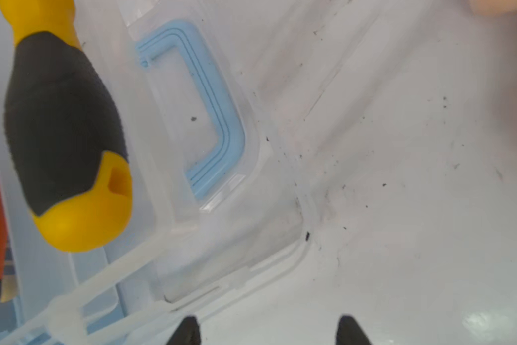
Query: Where should a robot be, right or left of the yellow screwdriver at pixel (x=61, y=115), to push it away from the side edge of the picture it's nearest?
Result: Left.
Query: To move the yellow screwdriver at pixel (x=61, y=115) to the centre of the picture, should it be slid left or right?
Result: Right.
